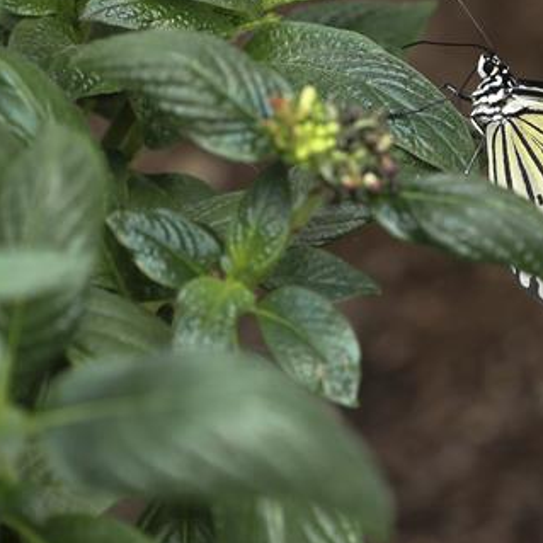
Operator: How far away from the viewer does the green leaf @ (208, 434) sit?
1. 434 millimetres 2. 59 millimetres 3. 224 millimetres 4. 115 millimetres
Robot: 1
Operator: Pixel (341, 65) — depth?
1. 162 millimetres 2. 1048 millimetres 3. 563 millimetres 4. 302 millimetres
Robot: 3
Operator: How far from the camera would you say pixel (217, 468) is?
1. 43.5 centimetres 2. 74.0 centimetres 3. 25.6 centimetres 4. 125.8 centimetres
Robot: 1
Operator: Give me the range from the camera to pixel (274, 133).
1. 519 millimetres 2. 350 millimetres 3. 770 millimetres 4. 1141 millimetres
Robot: 1
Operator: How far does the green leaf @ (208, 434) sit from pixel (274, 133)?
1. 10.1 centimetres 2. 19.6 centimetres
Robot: 1
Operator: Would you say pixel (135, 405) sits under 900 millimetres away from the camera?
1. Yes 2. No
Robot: 1
